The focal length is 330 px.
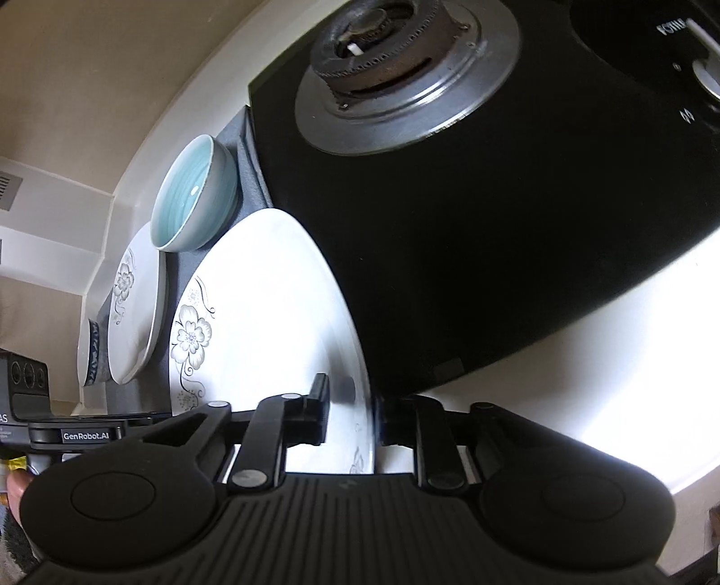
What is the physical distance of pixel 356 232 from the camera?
202 mm

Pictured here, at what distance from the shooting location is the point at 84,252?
44.4cm

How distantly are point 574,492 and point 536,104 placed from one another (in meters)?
0.19

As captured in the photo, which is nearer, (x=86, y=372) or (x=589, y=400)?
(x=589, y=400)

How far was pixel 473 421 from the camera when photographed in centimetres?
8.1

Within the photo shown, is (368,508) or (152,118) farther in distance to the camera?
(152,118)

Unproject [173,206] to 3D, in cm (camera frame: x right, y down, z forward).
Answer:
(-18.7, -10.2, 31.5)

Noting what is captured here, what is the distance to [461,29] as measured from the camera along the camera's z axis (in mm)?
170

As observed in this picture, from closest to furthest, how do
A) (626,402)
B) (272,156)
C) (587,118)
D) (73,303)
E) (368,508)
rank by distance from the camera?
1. (368,508)
2. (626,402)
3. (587,118)
4. (272,156)
5. (73,303)

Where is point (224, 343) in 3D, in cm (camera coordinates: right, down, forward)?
(-7.8, 2.7, 20.2)

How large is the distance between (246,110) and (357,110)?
18.2cm

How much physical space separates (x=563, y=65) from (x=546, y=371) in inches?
7.03

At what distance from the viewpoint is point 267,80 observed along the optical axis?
32.1 centimetres

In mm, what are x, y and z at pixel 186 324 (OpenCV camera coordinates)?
(-112, 16, 214)

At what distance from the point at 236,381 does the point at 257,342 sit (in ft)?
0.10

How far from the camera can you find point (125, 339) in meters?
0.39

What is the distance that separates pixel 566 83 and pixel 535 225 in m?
0.10

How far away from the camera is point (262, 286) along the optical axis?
7.32 inches

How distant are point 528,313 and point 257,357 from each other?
0.15 m

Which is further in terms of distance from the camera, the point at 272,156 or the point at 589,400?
the point at 272,156

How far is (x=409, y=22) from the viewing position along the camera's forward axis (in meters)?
0.17

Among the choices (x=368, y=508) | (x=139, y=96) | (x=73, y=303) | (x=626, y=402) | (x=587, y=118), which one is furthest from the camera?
(x=73, y=303)

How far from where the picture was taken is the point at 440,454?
66mm
